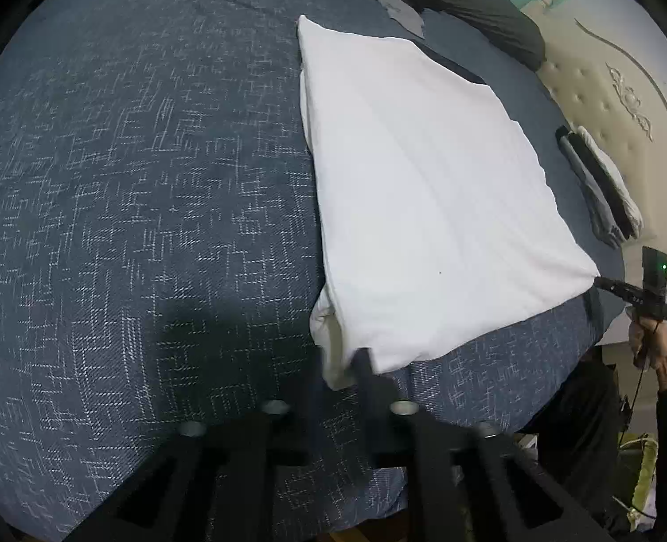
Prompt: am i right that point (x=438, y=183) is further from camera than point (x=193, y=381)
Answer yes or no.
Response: yes

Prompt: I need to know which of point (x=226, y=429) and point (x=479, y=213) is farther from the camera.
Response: My answer is point (x=479, y=213).

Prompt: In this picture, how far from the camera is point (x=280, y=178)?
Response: Looks like 6.6 inches.

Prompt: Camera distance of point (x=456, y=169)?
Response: Depth: 9.1 inches.

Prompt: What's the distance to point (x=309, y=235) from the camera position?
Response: About 6.5 inches.

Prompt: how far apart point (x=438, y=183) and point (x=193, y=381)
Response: Estimated: 9.1 inches.

